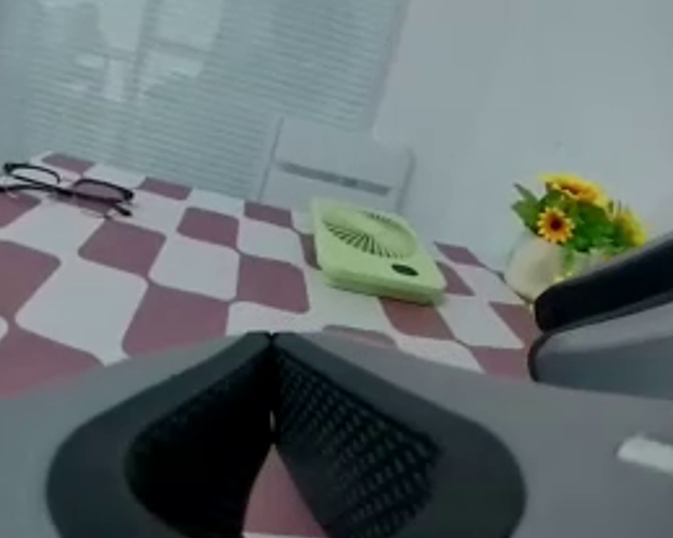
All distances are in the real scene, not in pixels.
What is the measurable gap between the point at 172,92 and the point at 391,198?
23.60 inches

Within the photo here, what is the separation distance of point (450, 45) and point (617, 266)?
0.859 m

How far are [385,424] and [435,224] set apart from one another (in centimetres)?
91.6

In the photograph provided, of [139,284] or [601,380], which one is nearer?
[601,380]

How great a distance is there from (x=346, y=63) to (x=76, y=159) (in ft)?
2.183

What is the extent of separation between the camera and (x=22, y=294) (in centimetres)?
21.6

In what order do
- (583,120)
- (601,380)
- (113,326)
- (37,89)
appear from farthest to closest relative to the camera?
1. (37,89)
2. (583,120)
3. (113,326)
4. (601,380)

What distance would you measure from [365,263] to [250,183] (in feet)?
2.137

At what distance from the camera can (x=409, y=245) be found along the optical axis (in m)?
0.443

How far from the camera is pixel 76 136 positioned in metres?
0.825

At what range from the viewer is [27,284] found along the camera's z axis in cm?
22.6

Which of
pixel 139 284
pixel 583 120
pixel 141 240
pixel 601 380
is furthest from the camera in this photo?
pixel 583 120

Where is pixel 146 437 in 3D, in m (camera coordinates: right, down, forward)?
(-0.032, 0.032, 0.066)

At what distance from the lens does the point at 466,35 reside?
832 mm

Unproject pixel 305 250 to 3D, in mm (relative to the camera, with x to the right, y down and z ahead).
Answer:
(-33, -19, 430)

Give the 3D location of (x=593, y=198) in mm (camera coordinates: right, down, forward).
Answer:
(312, -68, 442)

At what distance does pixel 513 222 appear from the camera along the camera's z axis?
76.2 centimetres

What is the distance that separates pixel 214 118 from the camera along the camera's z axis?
862mm

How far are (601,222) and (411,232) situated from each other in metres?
0.229

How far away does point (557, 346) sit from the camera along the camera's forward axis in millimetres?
131

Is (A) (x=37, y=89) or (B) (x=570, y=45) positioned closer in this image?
(B) (x=570, y=45)

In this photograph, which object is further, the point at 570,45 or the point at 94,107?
the point at 94,107

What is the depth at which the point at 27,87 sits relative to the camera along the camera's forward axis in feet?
2.423
